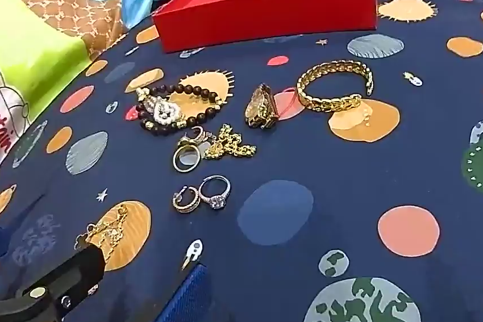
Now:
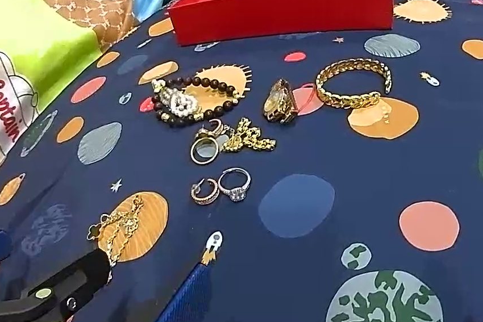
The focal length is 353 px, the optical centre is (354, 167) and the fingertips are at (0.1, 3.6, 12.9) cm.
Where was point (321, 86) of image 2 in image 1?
[302, 90]
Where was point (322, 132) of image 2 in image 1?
[303, 136]
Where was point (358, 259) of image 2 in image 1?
[335, 266]
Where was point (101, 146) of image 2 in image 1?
[88, 156]
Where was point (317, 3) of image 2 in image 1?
[301, 5]
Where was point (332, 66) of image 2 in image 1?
[314, 69]
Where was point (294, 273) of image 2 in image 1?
[272, 281]
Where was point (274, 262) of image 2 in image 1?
[252, 270]
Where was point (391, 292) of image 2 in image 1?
[369, 300]
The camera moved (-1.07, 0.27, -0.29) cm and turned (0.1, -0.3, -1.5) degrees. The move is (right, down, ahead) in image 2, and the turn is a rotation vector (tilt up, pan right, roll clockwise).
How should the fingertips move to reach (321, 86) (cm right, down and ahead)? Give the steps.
In image 1: (302, 90)
Lens distortion: small
Without the rotation = (302, 90) rotated by (-0.1, 0.3, 1.5) degrees = (306, 89)
Disparity in x = 306 - 321 = -15 px
Pixels from centre = 306 - 354 = -48 px
Depth = (focal length * move right - pixels from centre * move ahead) / disparity = (353 * (-1.07) - (-48) * (-0.29)) / (-15) = (-377.71 - 13.92) / (-15) = -391.63 / (-15) = 26.1 cm
Right of the camera = (x - centre x) * depth / focal length = (321 - 354) * 26.1 / 353 = -2.4 cm
Down from the camera = (y - centre y) * depth / focal length = (86 - 167) * 26.1 / 353 = -6.0 cm
From the fingertips = (right, down, depth) - fingertips = (-2.4, -6.0, 26.1) - (0.1, 3.6, 12.9) = (-2.5, -9.6, 13.2) cm
Between the fingers? no
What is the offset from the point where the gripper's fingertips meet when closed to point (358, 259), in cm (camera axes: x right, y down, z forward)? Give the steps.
In image 1: (335, 266)
Lens distortion: small
Without the rotation = (335, 266) rotated by (-0.1, 0.3, 1.5) degrees = (334, 266)
Disparity in x = 334 - 358 = -24 px
Pixels from centre = 334 - 354 = -20 px
Depth = (focal length * move right - pixels from centre * move ahead) / disparity = (353 * (-1.07) - (-20) * (-0.29)) / (-24) = (-377.71 - 5.8) / (-24) = -383.51 / (-24) = 16.0 cm
Right of the camera = (x - centre x) * depth / focal length = (358 - 354) * 16.0 / 353 = 0.2 cm
Down from the camera = (y - centre y) * depth / focal length = (259 - 167) * 16.0 / 353 = 4.2 cm
From the fingertips = (right, down, depth) - fingertips = (0.2, 4.2, 16.0) - (0.1, 3.6, 12.9) = (0.1, 0.6, 3.1) cm
Between the fingers? no
